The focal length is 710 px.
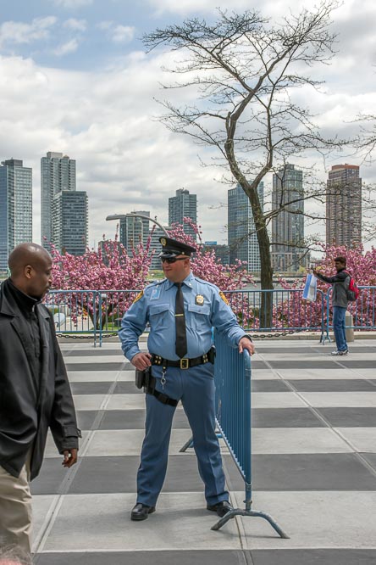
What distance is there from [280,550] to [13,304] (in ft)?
7.36

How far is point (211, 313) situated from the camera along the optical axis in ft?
16.2

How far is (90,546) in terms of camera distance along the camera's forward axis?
4250 mm

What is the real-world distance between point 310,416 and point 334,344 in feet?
24.7

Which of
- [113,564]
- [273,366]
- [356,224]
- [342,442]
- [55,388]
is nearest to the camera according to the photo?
[55,388]

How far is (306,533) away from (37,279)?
8.16 feet

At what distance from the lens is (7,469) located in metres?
2.91

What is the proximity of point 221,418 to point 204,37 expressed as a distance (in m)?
19.6

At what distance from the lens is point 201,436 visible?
4.79 m

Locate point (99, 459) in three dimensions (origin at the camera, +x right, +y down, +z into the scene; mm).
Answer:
(-784, 1564, 6293)

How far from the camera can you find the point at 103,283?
1369 inches

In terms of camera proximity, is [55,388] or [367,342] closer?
[55,388]

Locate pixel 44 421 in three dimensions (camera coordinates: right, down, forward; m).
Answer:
(-0.64, 0.61, 3.15)

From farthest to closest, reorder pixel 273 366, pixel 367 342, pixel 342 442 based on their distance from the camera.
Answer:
pixel 367 342 > pixel 273 366 > pixel 342 442

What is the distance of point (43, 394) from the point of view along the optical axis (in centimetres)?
309

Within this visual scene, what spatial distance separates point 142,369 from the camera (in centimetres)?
471

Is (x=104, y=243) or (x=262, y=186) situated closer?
(x=262, y=186)

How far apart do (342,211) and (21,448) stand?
2234 cm

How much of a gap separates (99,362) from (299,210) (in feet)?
44.9

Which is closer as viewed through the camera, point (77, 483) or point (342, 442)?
point (77, 483)

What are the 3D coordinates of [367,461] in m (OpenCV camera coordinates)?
(1.54, 1.54, 6.10)

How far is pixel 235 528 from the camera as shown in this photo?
454cm

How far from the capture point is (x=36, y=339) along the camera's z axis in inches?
123
